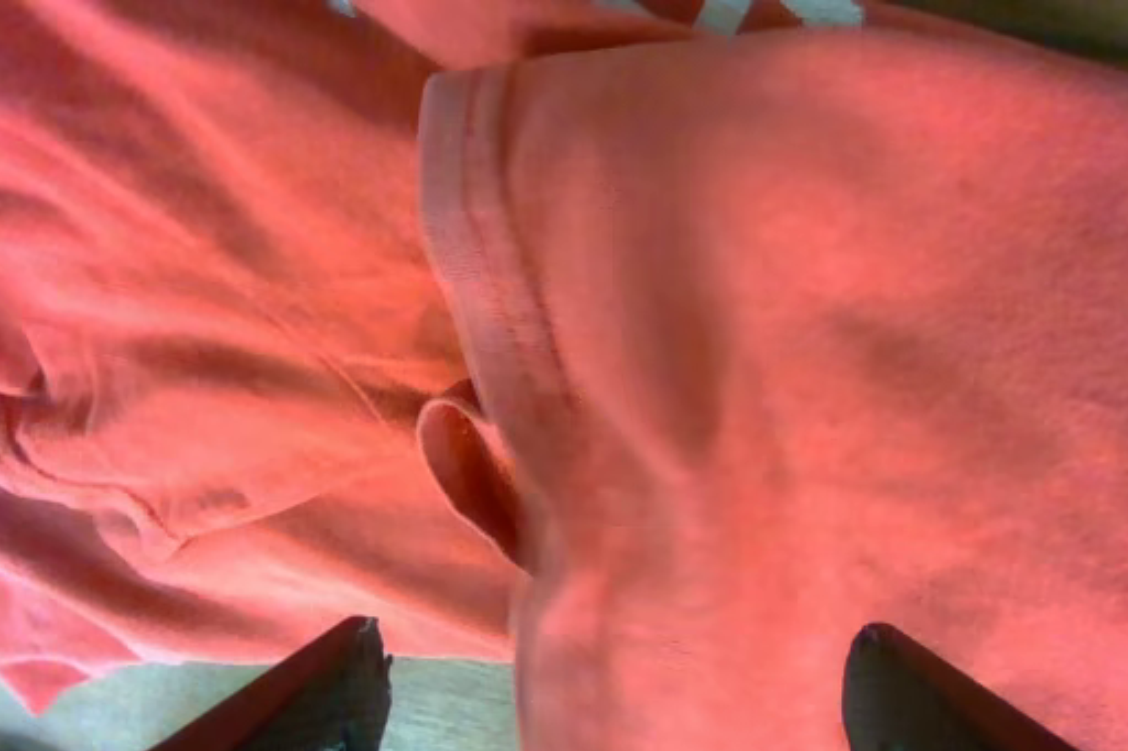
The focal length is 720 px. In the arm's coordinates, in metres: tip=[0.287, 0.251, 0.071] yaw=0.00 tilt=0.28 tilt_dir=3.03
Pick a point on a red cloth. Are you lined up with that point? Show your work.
Red cloth: at (888, 276)
Spot straight below the gripper: (695, 459)
Gap right in the picture ≈ 0.033 m
Gap up in the picture ≈ 0.038 m
Picture right, in the arm's axes = (cos(yaw), sin(yaw)) = (cos(0.00), sin(0.00)) = (1.000, 0.000)
Picture up, in the arm's axes = (-sin(yaw), cos(yaw)) = (0.000, 1.000)
Move = gap right × picture right + gap up × picture up = 0.033 × (1.000, 0.000) + 0.038 × (0.000, 1.000) = (0.033, 0.038) m
New position = tip + move = (0.287, 0.251) + (0.033, 0.038) = (0.320, 0.289) m
Length of the move = √(0.033² + 0.038²) = 0.050 m
Lined up (within 0.02 m)? 0.050 ≥ 0.02, so no
